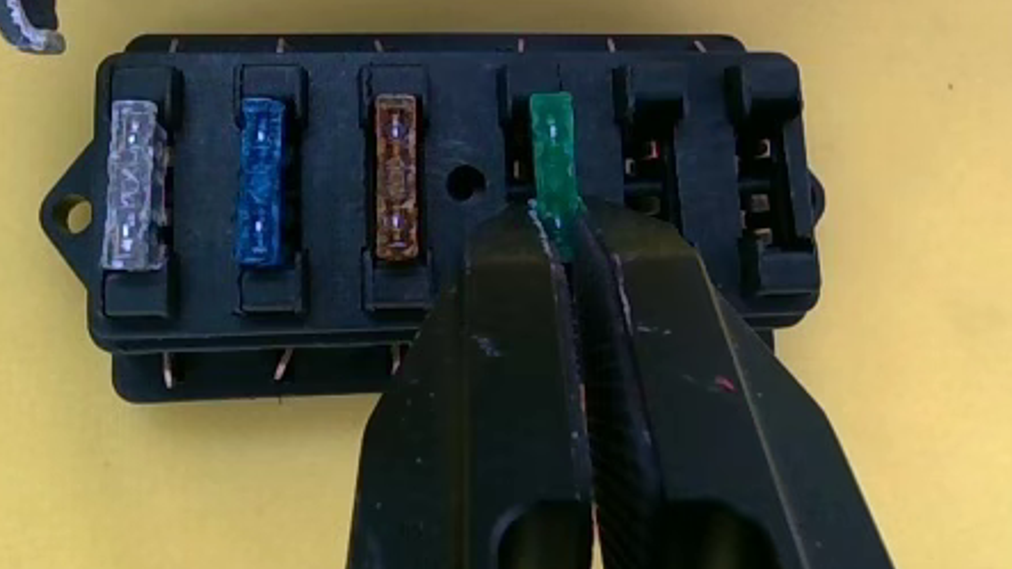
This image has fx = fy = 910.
1. Once the image is turned upside down by a half-turn rotation, is the green fuse at (x=551, y=110) on the right or left of the red fuse at (x=398, y=225)?
A. left
B. right
A.
2. After mirroring the image left-to-right, would the red fuse at (x=398, y=225) sit to the right or left of the green fuse at (x=551, y=110)?
A. left
B. right
B.
3. If a curtain were drawn across the photo starting from the right edge, would the grey fuse at (x=135, y=247) be hidden before the centre is?
A. no
B. yes
A.
4. Is a left pan the correct fix for the grey fuse at (x=135, y=247) being off-centre?
A. no
B. yes
B.
